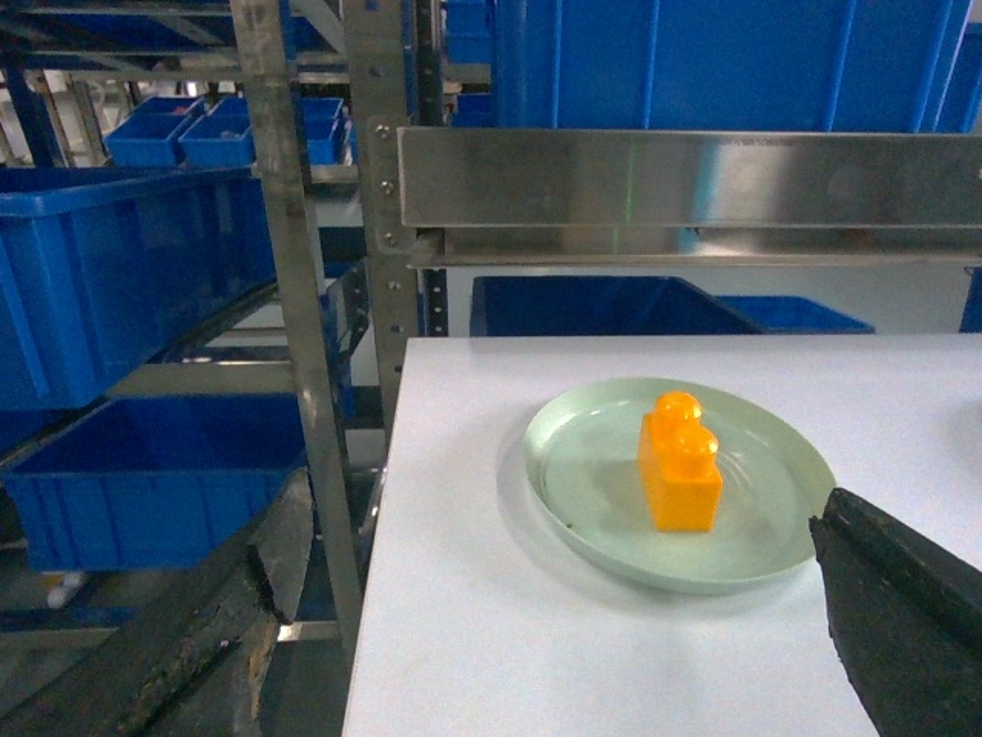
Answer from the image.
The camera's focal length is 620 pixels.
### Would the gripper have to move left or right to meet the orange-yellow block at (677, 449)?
right

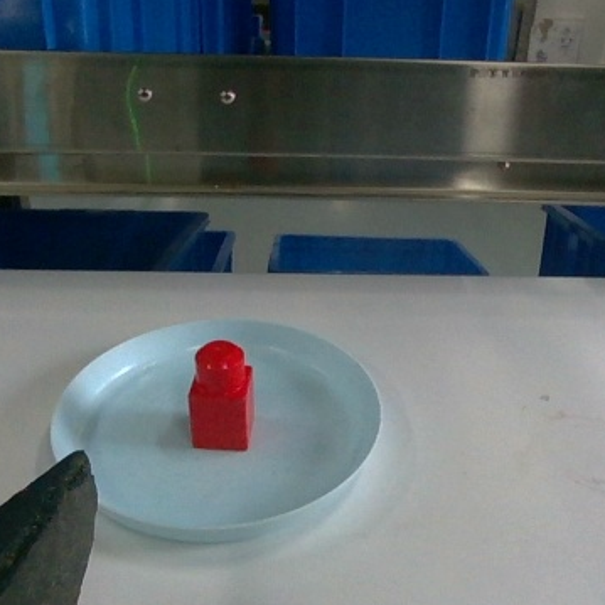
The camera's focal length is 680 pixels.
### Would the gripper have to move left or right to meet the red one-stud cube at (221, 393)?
left

